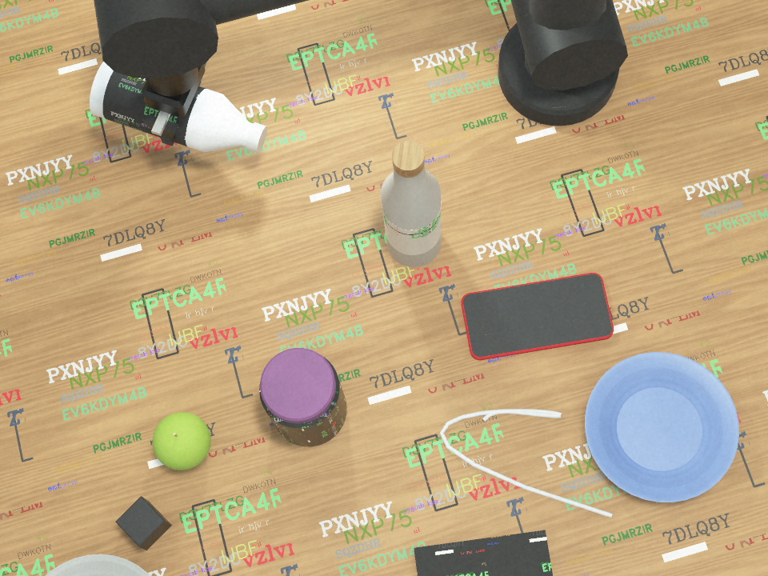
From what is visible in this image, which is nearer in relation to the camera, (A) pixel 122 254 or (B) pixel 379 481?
(B) pixel 379 481

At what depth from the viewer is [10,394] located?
1.37 m

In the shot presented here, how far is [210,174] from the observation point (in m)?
1.44

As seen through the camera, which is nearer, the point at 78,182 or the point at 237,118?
the point at 237,118

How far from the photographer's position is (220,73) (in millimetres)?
1474

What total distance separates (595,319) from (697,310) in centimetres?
11.0

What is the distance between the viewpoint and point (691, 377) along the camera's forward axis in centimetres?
132.4

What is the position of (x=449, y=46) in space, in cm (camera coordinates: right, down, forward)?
(7.5, -27.9, 147.1)

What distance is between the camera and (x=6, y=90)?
148.0 cm

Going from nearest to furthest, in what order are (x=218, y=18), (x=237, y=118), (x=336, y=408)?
(x=218, y=18)
(x=336, y=408)
(x=237, y=118)

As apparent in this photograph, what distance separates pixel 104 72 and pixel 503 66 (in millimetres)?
435

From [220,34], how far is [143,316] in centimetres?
35.0

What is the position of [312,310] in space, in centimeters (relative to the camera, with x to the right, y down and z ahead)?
(-7.8, 2.4, 138.0)

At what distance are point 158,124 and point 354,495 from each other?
1.408 feet

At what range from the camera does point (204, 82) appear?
147.1 centimetres

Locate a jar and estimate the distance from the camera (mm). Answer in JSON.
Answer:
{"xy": [303, 397], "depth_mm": 1227}

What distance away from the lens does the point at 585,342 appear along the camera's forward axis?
4.424 feet

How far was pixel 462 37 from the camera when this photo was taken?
1.47 metres
